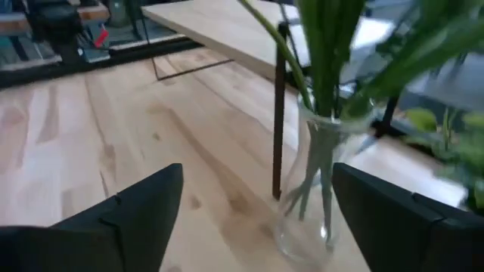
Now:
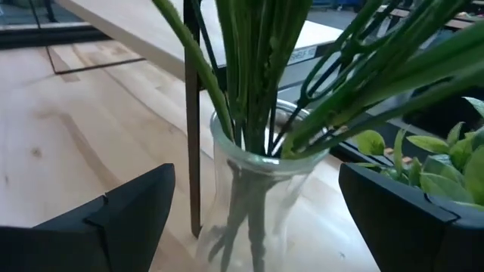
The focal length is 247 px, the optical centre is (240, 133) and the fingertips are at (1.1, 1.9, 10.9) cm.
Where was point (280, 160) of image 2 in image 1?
[341, 121]
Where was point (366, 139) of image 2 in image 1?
[419, 118]
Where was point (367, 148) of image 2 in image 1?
[422, 126]
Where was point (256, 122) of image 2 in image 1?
[327, 99]
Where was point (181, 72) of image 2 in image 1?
[265, 68]
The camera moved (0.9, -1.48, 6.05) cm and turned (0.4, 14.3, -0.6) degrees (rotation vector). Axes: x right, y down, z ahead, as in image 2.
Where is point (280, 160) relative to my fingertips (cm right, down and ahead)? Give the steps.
In image 1: (341, 121)
Lens distortion: small
Without the rotation = (341, 121) rotated by (-0.4, -14.3, 0.6) degrees = (275, 124)
Disparity in y = 124 − 160 = -36 px
Pixels from centre = 124 − 133 = -9 px
Depth = (focal length × move down − pixels from centre × move ahead) / disparity = (247 × (-1.48) − (-9) × 6.05) / (-36) = (-365.56 − (-54.45)) / (-36) = -311.11 / (-36) = 8.6 cm
Right of the camera = (x − centre x) × depth / focal length = (280 − 240) × 8.6 / 247 = 1.4 cm
Down from the camera = (y − centre y) × depth / focal length = (160 − 133) × 8.6 / 247 = 0.9 cm
From the fingertips = (right, down, depth) − fingertips = (1.4, 0.9, 8.6) − (1.1, 1.9, 10.9) = (0.3, -1.0, -2.3) cm
Would the fingertips close on that exact spot? maybe
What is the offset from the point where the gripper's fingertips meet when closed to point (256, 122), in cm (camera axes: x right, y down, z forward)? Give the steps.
In image 1: (327, 99)
Lens distortion: small
Without the rotation = (327, 99) rotated by (-0.4, -14.3, 0.6) degrees = (262, 103)
Disparity in y = 103 − 122 = -19 px
Pixels from centre = 103 − 133 = -30 px
Depth = (focal length × move down − pixels from centre × move ahead) / disparity = (247 × (-1.48) − (-30) × 6.05) / (-19) = (-365.56 − (-181.5)) / (-19) = -184.06 / (-19) = 9.7 cm
Right of the camera = (x − centre x) × depth / focal length = (256 − 240) × 9.7 / 247 = 0.6 cm
Down from the camera = (y − centre y) × depth / focal length = (122 − 133) × 9.7 / 247 = -0.4 cm
From the fingertips = (right, down, depth) − fingertips = (0.6, -0.4, 9.7) − (1.1, 1.9, 10.9) = (-0.5, -2.3, -1.2) cm
Would the fingertips close on that exact spot? no
